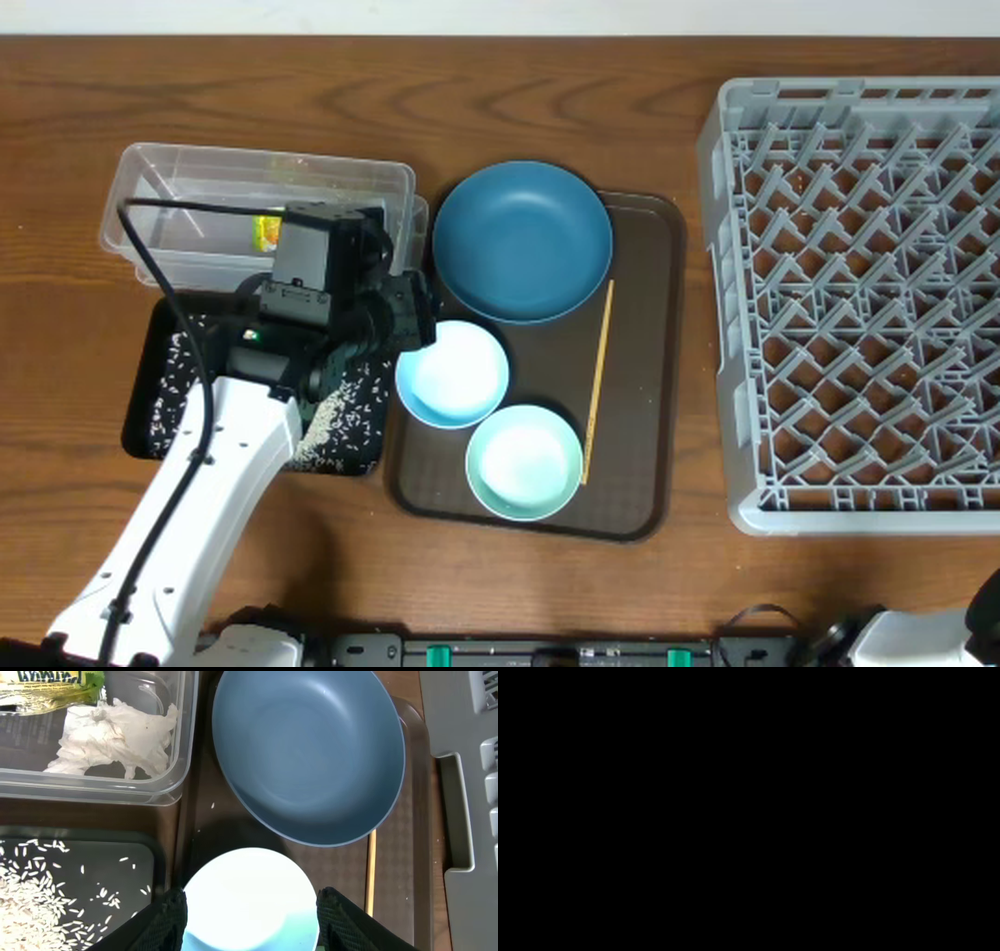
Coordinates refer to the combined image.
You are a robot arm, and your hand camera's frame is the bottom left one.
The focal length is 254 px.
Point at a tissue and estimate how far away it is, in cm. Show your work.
Position in the image: (118, 736)
Opposite edges: (109, 763), (115, 698)
Apparent span = √((115 - 109)² + (763 - 698)²) = 65 px
Physical span ≈ 4.9 cm
Depth = focal length × physical span / apparent span = 254 × 4.9 / 65 = 19.1 cm
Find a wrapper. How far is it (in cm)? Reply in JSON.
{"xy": [46, 683], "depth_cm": 18.1}
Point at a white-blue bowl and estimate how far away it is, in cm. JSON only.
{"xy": [249, 889], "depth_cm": 23.7}
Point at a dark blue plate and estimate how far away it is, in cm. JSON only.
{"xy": [307, 752], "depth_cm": 27.7}
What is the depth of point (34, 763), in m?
0.19
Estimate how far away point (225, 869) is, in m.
0.23
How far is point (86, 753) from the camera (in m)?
0.19
